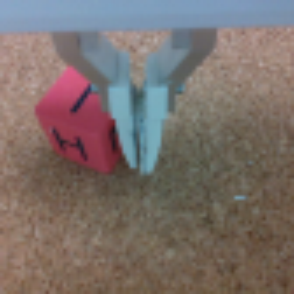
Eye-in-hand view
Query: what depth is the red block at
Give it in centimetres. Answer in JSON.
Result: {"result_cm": 16.2}
